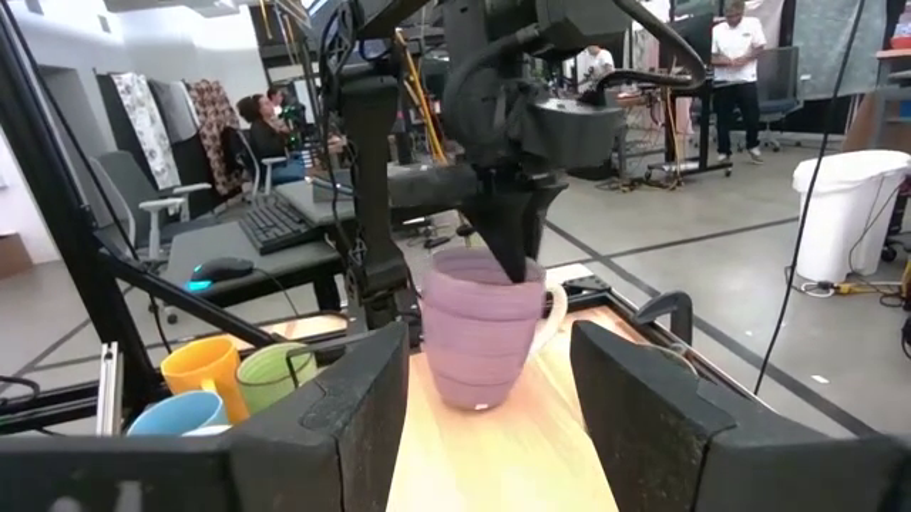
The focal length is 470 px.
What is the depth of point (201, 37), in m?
4.676
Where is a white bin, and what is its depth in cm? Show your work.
Pixel: (840, 206)
Opposite edges: (830, 280), (870, 150)
Size in pixels = sqrt((870 - 830)^2 + (280 - 150)^2) = 136 px
Physical size: about 68.6 cm
Distance = focal length * physical size / size in pixels = 470 * 68.6 / 136 = 237.1 cm
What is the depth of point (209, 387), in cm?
54.6
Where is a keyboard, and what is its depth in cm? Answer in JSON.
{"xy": [278, 221], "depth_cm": 122.8}
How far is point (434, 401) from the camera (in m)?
0.361
